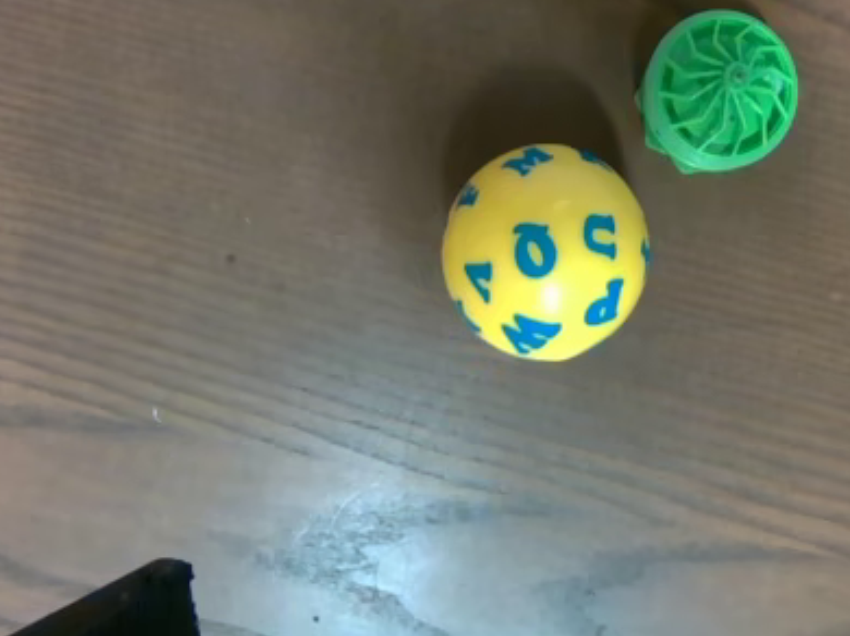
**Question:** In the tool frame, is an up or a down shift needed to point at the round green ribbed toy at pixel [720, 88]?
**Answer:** up

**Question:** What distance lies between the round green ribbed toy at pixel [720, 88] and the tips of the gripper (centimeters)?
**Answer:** 18.8cm

